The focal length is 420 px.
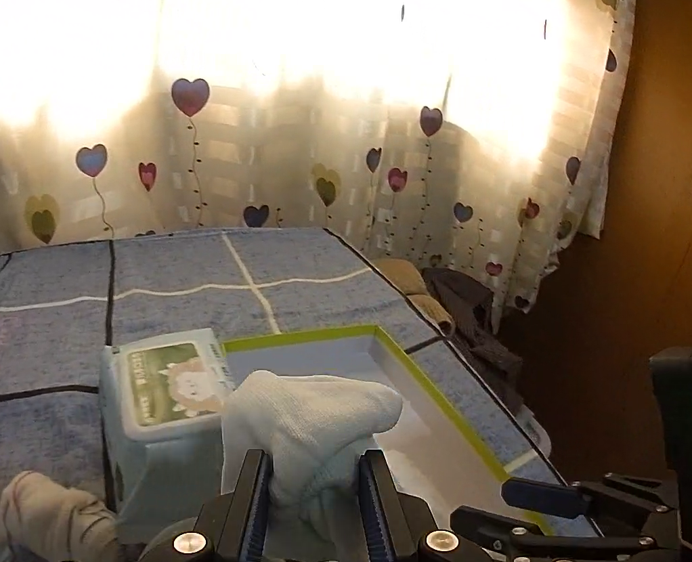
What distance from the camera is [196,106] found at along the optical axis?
58.7cm

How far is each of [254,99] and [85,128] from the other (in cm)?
25.4

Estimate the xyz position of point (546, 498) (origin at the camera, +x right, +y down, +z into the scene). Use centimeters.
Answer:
(12.1, 12.0, 19.9)

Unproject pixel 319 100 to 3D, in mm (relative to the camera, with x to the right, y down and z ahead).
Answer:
(-39, -308, 658)

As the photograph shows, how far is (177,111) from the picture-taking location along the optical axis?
1.922 ft

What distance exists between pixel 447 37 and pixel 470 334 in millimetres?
612

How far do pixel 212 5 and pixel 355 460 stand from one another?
654 mm

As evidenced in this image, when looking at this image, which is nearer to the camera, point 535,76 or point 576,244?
point 535,76

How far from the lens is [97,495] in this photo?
205 millimetres

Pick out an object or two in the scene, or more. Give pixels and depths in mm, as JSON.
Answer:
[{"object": "green-rimmed box", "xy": [456, 418], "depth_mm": 302}, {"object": "pale bundled sock", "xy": [313, 428], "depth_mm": 108}, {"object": "wipes pack", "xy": [168, 387], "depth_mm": 219}, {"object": "bed", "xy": [9, 336], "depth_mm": 313}]

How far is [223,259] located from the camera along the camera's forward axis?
1.729ft

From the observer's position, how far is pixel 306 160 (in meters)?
0.71

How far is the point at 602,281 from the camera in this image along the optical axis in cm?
86.9

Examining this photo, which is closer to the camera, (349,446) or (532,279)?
(349,446)

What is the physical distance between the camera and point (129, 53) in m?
0.49

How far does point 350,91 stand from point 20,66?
0.52m

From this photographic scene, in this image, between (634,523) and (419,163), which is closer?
(634,523)

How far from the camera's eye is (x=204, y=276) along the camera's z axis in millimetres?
476
